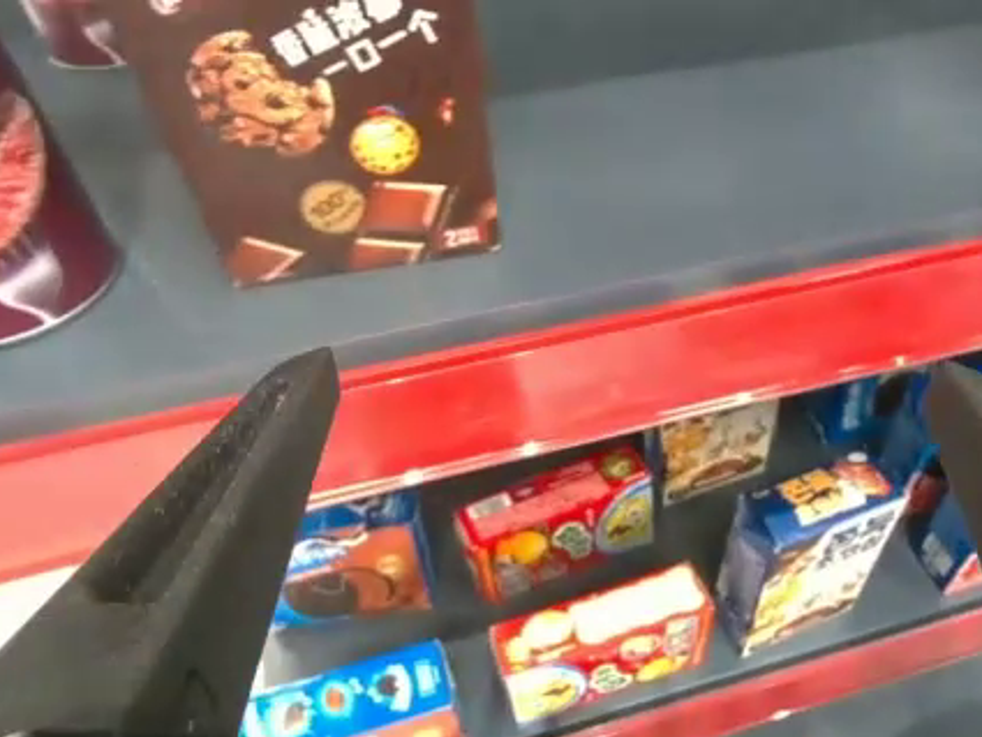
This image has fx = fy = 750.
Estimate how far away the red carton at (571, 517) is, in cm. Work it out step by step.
Real span: about 15.7 cm
Edge pixels: (469, 557), (650, 487)
Span in pixels = sqrt((650 - 469)^2 + (557 - 487)^2) = 194 px
Depth = focal length * real span / span in pixels = 750 * 15.7 / 194 = 60.7 cm
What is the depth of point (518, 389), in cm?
26.0
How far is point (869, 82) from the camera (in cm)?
35.0
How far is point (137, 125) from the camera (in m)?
0.33
